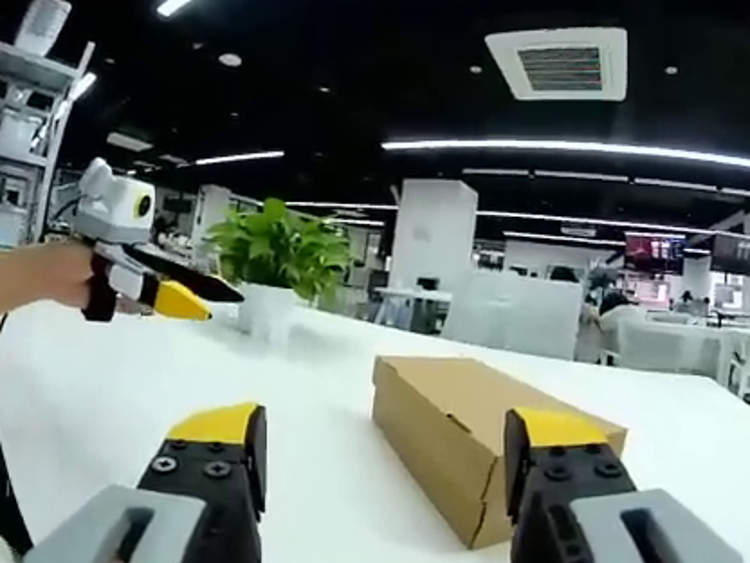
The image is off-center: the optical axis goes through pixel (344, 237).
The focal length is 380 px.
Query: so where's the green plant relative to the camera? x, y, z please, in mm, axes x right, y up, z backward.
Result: (-222, -13, -838)
